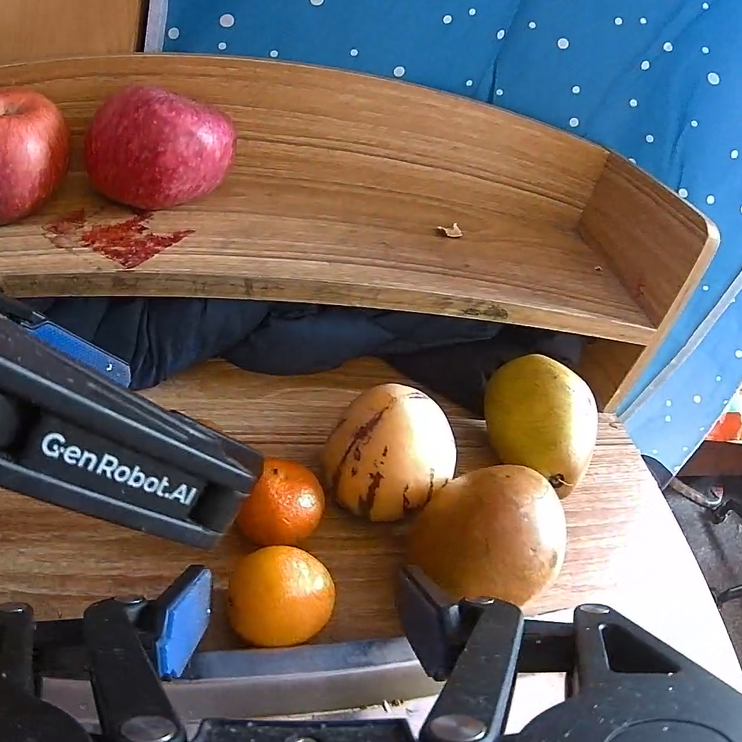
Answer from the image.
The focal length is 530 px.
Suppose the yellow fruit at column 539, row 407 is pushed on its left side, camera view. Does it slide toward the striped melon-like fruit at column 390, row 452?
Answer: no
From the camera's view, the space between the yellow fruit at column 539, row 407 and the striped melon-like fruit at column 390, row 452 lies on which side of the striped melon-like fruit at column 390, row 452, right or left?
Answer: right
